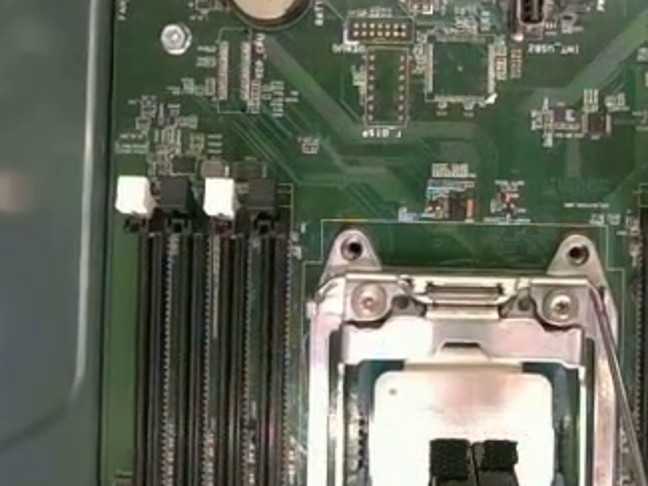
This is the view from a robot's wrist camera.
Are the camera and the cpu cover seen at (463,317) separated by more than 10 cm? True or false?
True.

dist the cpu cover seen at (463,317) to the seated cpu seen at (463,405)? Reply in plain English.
The distance of the cpu cover seen at (463,317) from the seated cpu seen at (463,405) is about 2.1 cm.

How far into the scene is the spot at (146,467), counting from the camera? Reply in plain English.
The camera's distance to the spot at (146,467) comes out to 20.9 cm.

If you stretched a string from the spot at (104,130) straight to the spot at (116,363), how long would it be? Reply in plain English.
Taking depth into account, the spot at (104,130) and the spot at (116,363) are 5.8 cm apart.

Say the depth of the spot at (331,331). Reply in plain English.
From the look of it, the spot at (331,331) is 19.8 cm from the camera.

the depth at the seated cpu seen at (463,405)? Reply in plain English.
From where the picture was taken, the seated cpu seen at (463,405) is about 18.9 cm away.

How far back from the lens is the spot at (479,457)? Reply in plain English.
Looking through the camera, the spot at (479,457) is about 15.2 cm away.

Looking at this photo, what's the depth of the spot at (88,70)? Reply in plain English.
The spot at (88,70) sits 20.0 cm from the camera.

